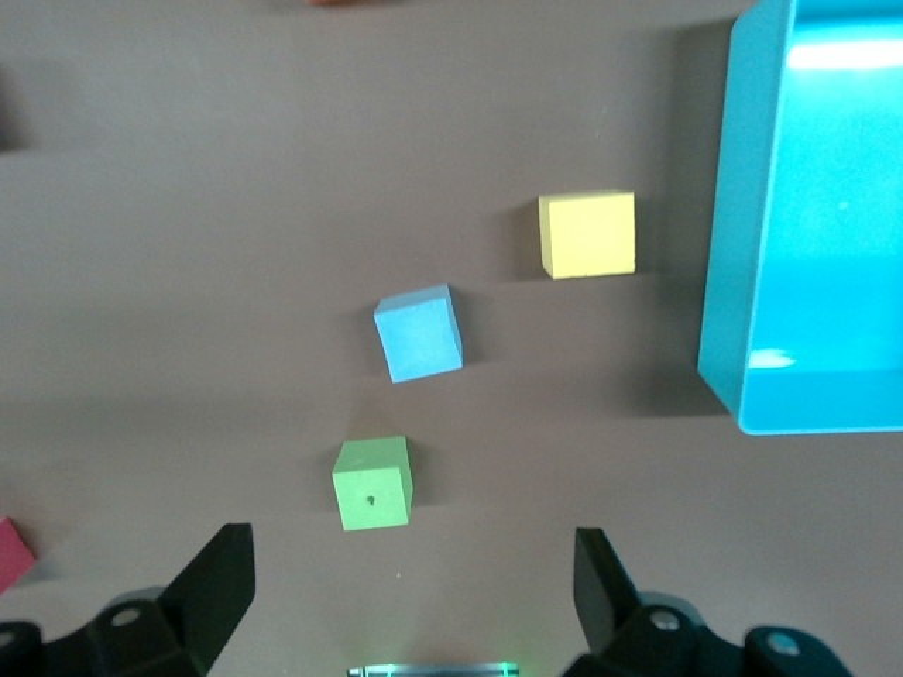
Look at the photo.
What is the block located at [415, 320]'s position relative to the fingertips, in the tool frame? Give it in inches. left: 1 inch / up: 2 inches / forward: 11 inches
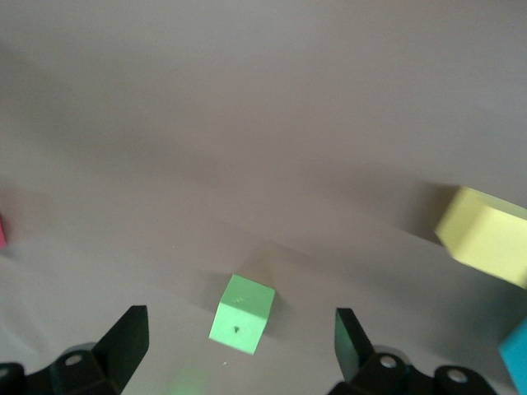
What is the blue block located at [513, 349]'s position relative to the fingertips, in the tool frame? Give it in inches. right: 12 inches / down: 5 inches / forward: 7 inches
